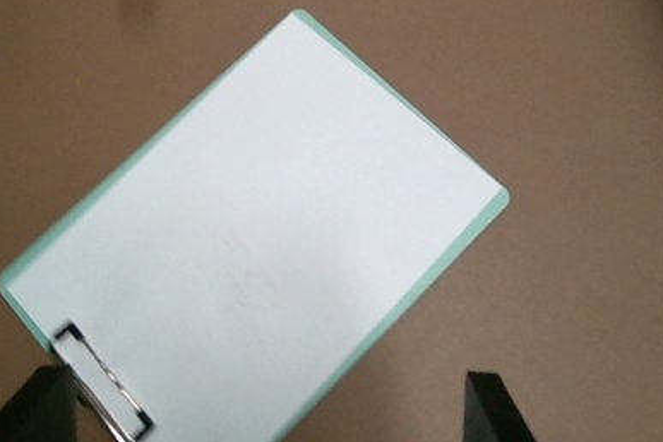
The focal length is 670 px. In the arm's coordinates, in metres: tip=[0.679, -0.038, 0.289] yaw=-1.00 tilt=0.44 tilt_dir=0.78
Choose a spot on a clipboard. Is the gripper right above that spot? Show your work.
Clipboard: pixel (256, 245)
Where the gripper would land: (344, 370)
Offset right in the image ≈ -0.061 m
Offset up in the image ≈ 0.085 m
Image right, in the arm's axes = (cos(yaw), sin(yaw)) = (cos(-1.00), sin(-1.00)) = (0.540, -0.841)
Image up, in the arm's axes = (-sin(yaw), cos(yaw)) = (0.841, 0.540)
Move = offset right × image right + offset up × image up = -0.061 × (0.540, -0.841) + 0.085 × (0.841, 0.540) = (0.039, 0.097) m
New position = tip + move = (0.679, -0.038) + (0.039, 0.097) = (0.718, 0.059) m
Length of the move = √(0.039² + 0.097²) = 0.105 m
Lined up (within 0.02 m)? 0.105 ≥ 0.02, so no
